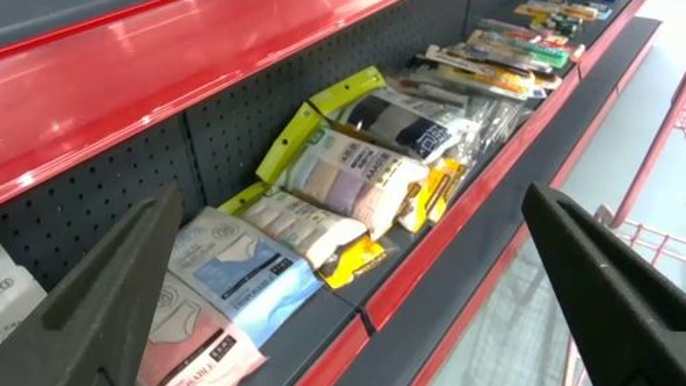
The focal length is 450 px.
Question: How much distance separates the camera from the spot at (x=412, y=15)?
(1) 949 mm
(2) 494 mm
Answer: (1) 949 mm

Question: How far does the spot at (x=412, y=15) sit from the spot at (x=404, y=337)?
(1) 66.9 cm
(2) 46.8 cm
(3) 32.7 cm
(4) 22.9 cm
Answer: (1) 66.9 cm

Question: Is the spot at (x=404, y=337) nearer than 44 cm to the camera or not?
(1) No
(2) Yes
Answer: (1) No

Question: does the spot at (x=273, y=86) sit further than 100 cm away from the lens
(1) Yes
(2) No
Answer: (2) No

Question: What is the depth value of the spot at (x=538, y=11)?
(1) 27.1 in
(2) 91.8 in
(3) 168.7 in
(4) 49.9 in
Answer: (4) 49.9 in

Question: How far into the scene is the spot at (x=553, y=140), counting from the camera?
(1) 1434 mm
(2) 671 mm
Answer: (1) 1434 mm

